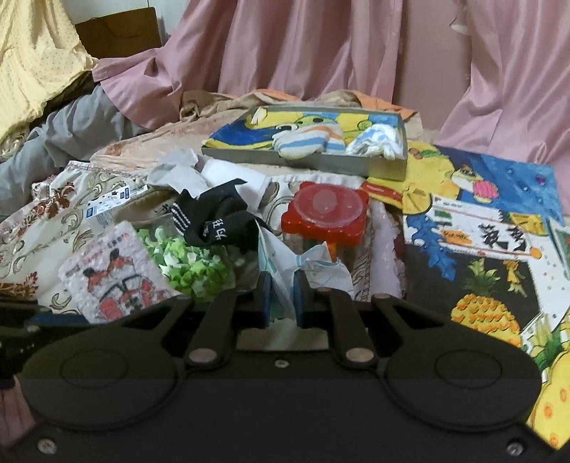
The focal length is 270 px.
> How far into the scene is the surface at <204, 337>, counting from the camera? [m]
0.063 meters
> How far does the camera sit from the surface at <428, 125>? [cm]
55.3 centimeters
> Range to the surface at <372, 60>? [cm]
48.7 centimeters
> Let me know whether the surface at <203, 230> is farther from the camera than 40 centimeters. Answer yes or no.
no
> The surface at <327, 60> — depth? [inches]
22.3 inches
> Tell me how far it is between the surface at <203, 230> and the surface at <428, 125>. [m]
0.586 meters
